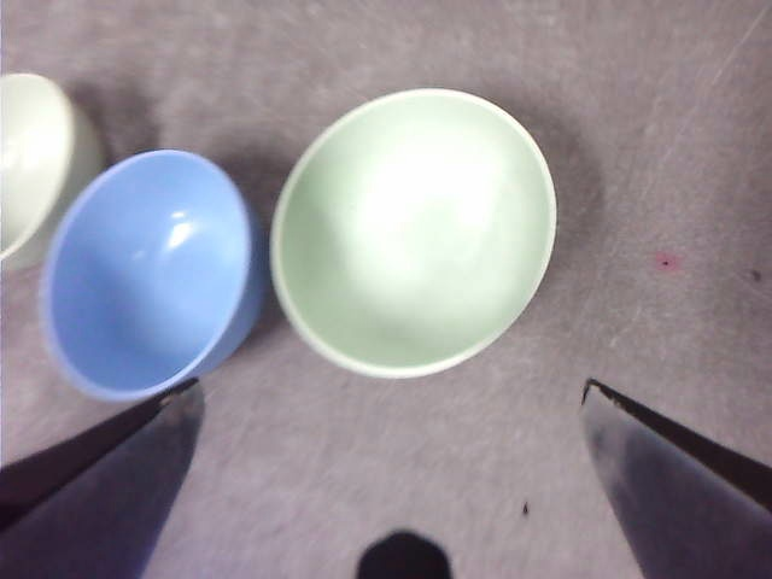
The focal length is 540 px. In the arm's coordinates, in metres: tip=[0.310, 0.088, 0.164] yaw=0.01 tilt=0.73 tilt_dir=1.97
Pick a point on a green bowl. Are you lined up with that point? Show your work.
Green bowl: pixel (414, 232)
Going straight down, the gripper lands at: (489, 423)
Error right in the picture ≈ -0.037 m
Error up in the picture ≈ 0.104 m
Picture right, in the arm's axes = (cos(yaw), sin(yaw)) = (cos(0.01), sin(0.01)) = (1.000, 0.010)
Picture up, in the arm's axes = (-sin(yaw), cos(yaw)) = (-0.010, 1.000)
Move = error right × picture right + error up × picture up = -0.037 × (1.000, 0.010) + 0.104 × (-0.010, 1.000) = (-0.038, 0.104) m
Goal = tip + move = (0.310, 0.088) + (-0.038, 0.104) = (0.272, 0.192) m
Distance to move = √((-0.038)² + 0.104²) = 0.111 m
Lined up (within 0.02 m)? 0.111 ≥ 0.02, so no
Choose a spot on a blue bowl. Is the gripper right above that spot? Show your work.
Blue bowl: pixel (157, 274)
Going straight down, the gripper lands at: (489, 423)
Error right in the picture ≈ -0.209 m
Error up in the picture ≈ 0.094 m
Picture right, in the arm's axes = (cos(yaw), sin(yaw)) = (cos(0.01), sin(0.01)) = (1.000, 0.010)
Picture up, in the arm's axes = (-sin(yaw), cos(yaw)) = (-0.010, 1.000)
Move = error right × picture right + error up × picture up = -0.209 × (1.000, 0.010) + 0.094 × (-0.010, 1.000) = (-0.210, 0.092) m
Goal = tip + move = (0.310, 0.088) + (-0.210, 0.092) = (0.100, 0.180) m
Distance to move = √((-0.210)² + 0.092²) = 0.229 m
Lined up (within 0.02 m)? 0.229 ≥ 0.02, so no
